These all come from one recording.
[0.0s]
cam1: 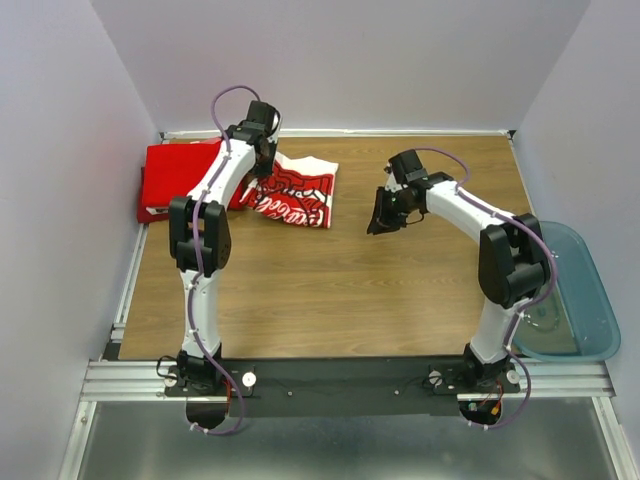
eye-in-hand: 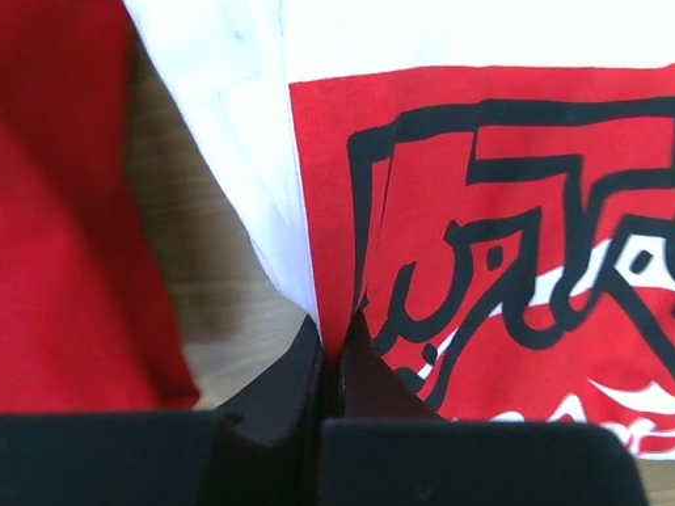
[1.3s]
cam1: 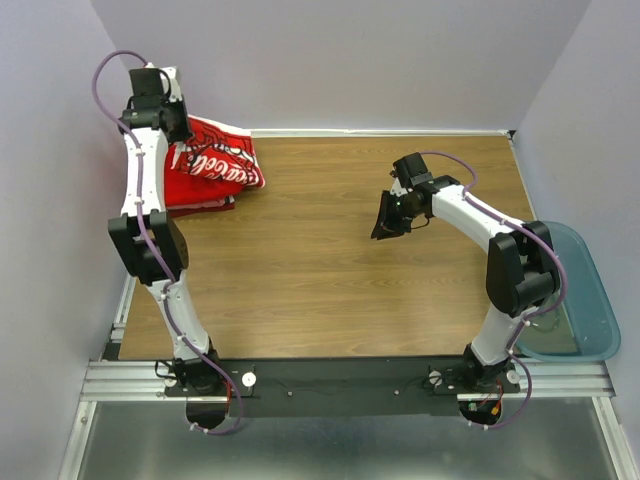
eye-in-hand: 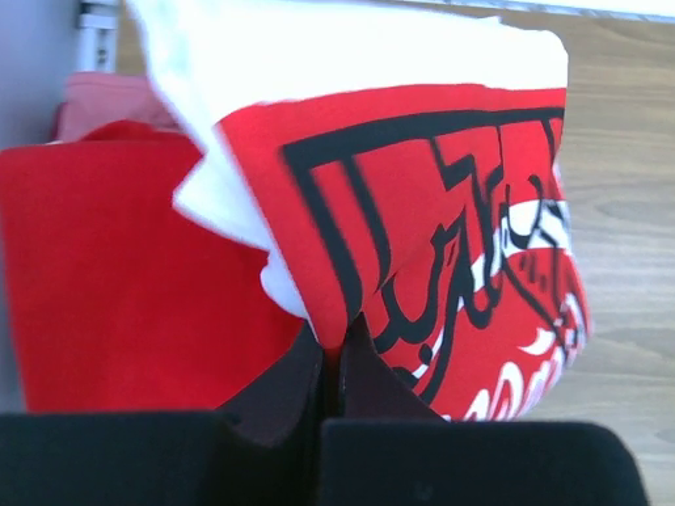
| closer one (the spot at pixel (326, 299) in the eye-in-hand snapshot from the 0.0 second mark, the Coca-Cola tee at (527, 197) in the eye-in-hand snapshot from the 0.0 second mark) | The spot at pixel (326, 299) in the eye-in-hand snapshot from the 0.0 second mark. |
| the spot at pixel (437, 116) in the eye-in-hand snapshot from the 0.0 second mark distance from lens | 17cm. |
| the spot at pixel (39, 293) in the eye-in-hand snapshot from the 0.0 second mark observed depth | 15cm. |
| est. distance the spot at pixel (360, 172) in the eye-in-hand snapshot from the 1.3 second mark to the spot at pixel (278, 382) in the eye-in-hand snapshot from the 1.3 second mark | 7cm. |
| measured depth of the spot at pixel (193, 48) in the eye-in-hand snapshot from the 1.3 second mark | 15cm. |
